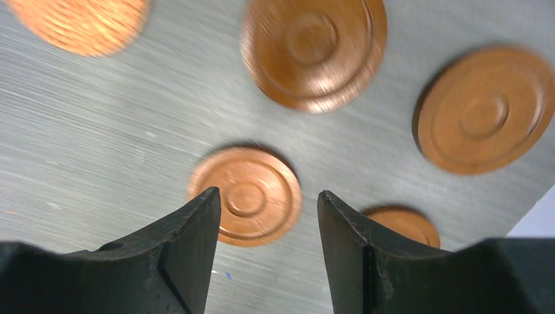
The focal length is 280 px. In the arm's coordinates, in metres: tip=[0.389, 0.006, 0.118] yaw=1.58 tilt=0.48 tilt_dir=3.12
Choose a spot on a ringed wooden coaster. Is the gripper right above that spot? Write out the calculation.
Ringed wooden coaster: at (399, 218)
Spot straight below the gripper: (268, 132)
Error right in the picture ≈ 0.128 m
Error up in the picture ≈ -0.085 m
Picture right, in the arm's axes = (cos(yaw), sin(yaw)) = (cos(1.58), sin(1.58)) = (-0.009, 1.000)
Picture up, in the arm's axes = (-sin(yaw), cos(yaw)) = (-1.000, -0.009)
Move = error right · picture right + error up · picture up = 0.128 · (-0.009, 1.000) + (-0.085) · (-1.000, -0.009) = (0.084, 0.129) m
Target = tip + move = (0.389, 0.006) + (0.084, 0.129) = (0.473, 0.135) m
Length of the move = √(0.084² + 0.129²) = 0.154 m
Lined up (within 0.02 m)? 0.154 ≥ 0.02, so no
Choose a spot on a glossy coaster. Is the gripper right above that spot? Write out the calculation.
Glossy coaster: at (255, 180)
Spot straight below the gripper: (268, 132)
Error right in the picture ≈ -0.012 m
Error up in the picture ≈ -0.045 m
Picture right, in the arm's axes = (cos(yaw), sin(yaw)) = (cos(1.58), sin(1.58)) = (-0.009, 1.000)
Picture up, in the arm's axes = (-sin(yaw), cos(yaw)) = (-1.000, -0.009)
Move = error right · picture right + error up · picture up = -0.012 · (-0.009, 1.000) + (-0.045) · (-1.000, -0.009) = (0.045, -0.012) m
Target = tip + move = (0.389, 0.006) + (0.045, -0.012) = (0.434, -0.006) m
Length of the move = √(0.045² + (-0.012)²) = 0.047 m
Lined up (within 0.02 m)? 0.047 ≥ 0.02, so no
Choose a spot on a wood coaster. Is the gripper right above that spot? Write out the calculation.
Wood coaster: at (486, 112)
Spot straight below the gripper: (268, 132)
Error right in the picture ≈ 0.185 m
Error up in the picture ≈ 0.020 m
Picture right, in the arm's axes = (cos(yaw), sin(yaw)) = (cos(1.58), sin(1.58)) = (-0.009, 1.000)
Picture up, in the arm's axes = (-sin(yaw), cos(yaw)) = (-1.000, -0.009)
Move = error right · picture right + error up · picture up = 0.185 · (-0.009, 1.000) + 0.020 · (-1.000, -0.009) = (-0.022, 0.185) m
Target = tip + move = (0.389, 0.006) + (-0.022, 0.185) = (0.367, 0.191) m
Length of the move = √((-0.022)² + 0.185²) = 0.186 m
Lined up (within 0.02 m)? 0.186 ≥ 0.02, so no
